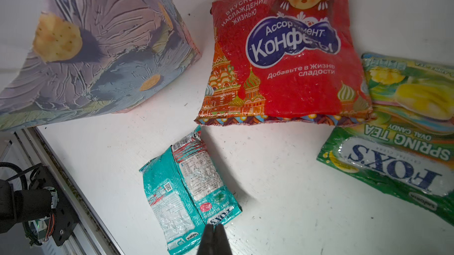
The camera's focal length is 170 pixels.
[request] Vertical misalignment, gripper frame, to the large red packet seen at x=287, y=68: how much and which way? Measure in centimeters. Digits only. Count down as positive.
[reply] -6.5
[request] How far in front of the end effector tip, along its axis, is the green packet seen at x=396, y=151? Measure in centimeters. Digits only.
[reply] 9.7
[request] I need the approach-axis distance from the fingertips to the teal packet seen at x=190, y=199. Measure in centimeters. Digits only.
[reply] 11.8
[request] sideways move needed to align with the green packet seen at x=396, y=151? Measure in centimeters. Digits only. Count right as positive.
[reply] +20.0
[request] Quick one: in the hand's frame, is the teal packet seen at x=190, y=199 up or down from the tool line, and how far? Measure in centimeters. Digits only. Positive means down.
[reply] +9.7
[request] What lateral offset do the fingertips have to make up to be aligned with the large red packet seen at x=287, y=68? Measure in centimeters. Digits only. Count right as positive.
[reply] +9.2
